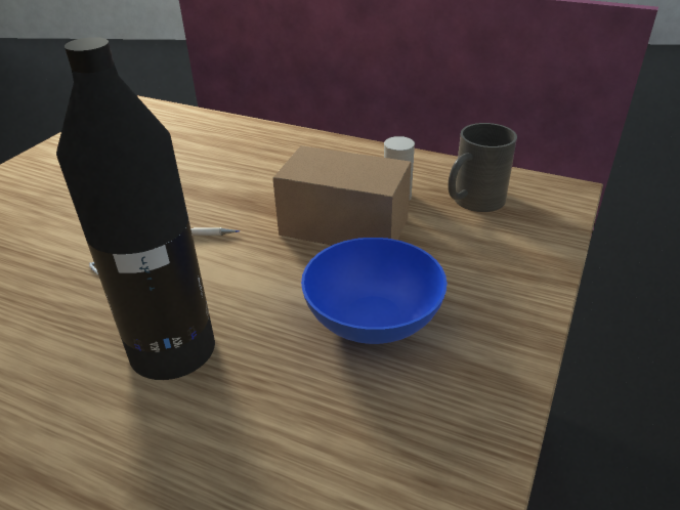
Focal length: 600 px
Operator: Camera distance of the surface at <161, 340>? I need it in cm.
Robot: 55.7 cm
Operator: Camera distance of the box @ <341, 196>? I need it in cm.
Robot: 71.5 cm
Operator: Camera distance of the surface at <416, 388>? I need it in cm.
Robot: 57.2 cm
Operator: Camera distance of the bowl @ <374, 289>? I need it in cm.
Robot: 68.4 cm
